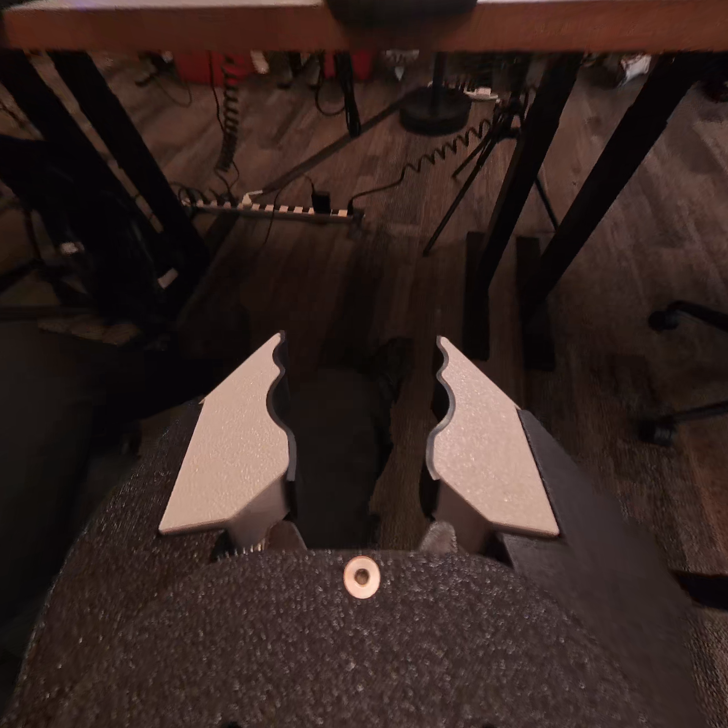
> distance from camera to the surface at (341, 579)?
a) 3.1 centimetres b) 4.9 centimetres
b)
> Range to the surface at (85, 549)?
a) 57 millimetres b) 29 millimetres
a)
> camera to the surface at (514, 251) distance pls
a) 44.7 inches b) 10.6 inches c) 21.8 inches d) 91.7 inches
a)
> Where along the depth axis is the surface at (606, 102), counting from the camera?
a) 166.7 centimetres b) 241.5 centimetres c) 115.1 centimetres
a)
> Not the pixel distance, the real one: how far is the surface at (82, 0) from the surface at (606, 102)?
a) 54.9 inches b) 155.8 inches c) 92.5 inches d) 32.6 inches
c)
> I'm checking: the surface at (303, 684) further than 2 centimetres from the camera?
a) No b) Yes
b)
